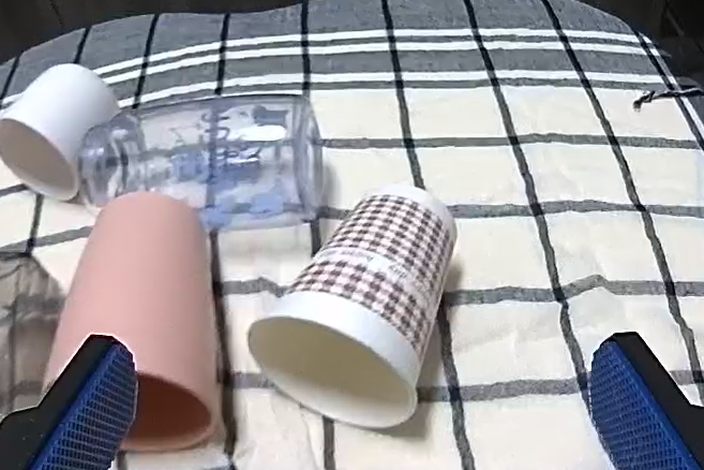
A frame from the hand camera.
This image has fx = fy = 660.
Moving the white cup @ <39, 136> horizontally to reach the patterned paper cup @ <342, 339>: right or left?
Right
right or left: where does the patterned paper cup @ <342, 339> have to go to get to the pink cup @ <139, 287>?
Left
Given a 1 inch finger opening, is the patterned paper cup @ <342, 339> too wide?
Yes
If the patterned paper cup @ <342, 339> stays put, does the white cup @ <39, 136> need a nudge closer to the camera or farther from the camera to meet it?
Closer
